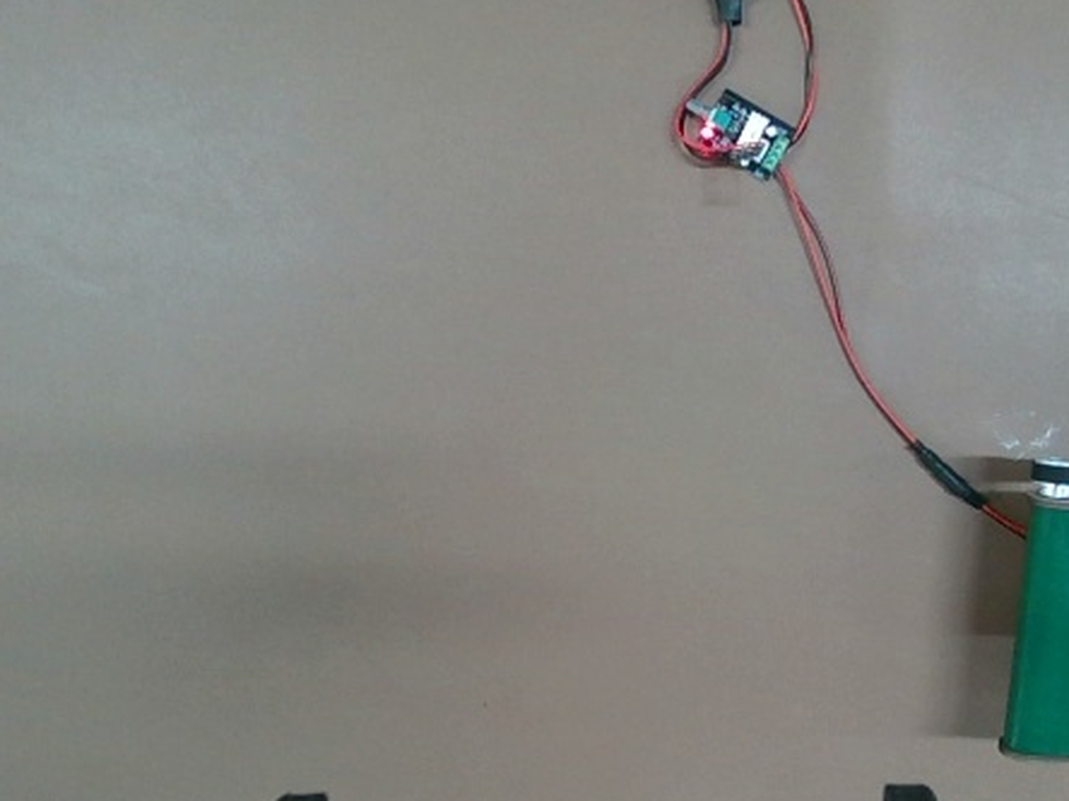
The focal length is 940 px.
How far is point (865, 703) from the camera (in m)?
0.616
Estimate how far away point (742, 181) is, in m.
0.565
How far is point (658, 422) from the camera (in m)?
0.587
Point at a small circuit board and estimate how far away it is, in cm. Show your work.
Location: (752, 135)
Edges: (708, 114), (781, 156)
Span in the image = √((781 − 708)² + (156 − 114)²) = 84 px
Real span ≈ 5.0 cm
Depth = focal length × real span / span in the image = 940 × 5.0 / 84 = 56.0 cm
